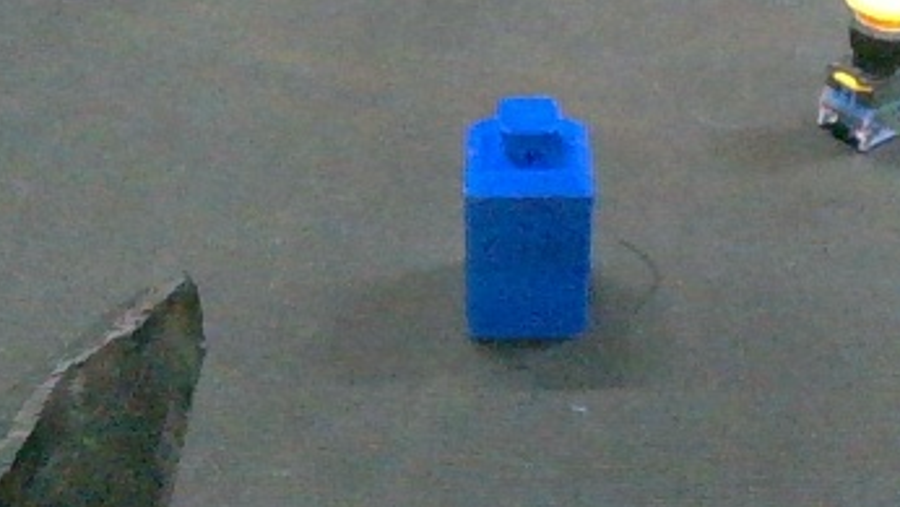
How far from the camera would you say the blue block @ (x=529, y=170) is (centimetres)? 37.1
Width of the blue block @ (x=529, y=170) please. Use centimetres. 4.4
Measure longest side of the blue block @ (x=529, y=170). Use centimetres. 9.3
